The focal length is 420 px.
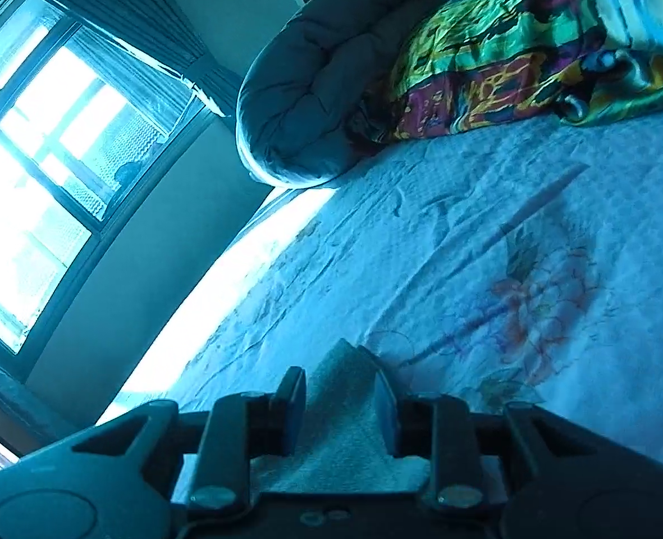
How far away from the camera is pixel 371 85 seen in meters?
0.658

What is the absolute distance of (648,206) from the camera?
16.5 centimetres

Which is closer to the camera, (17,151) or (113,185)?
(17,151)

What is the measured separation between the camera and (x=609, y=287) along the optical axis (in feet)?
0.526

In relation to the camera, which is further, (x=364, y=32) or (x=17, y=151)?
(x=17, y=151)

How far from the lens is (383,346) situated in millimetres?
268

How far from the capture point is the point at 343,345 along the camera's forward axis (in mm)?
267

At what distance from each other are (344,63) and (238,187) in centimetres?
118.8

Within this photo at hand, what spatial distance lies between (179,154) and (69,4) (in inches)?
37.63

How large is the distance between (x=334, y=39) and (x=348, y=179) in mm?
279

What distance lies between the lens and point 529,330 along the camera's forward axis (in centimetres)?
18.5

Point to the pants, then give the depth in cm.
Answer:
(344, 403), 24.0 cm

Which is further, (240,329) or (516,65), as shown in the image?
(240,329)

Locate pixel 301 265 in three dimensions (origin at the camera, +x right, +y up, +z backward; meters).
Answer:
(-0.038, 0.005, -0.532)

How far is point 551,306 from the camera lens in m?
0.184

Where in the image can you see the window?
(1, 179)

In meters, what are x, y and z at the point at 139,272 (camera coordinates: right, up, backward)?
(-0.839, -0.007, -1.698)

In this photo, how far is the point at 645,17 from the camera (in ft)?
0.631

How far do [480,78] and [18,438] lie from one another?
7.801 feet
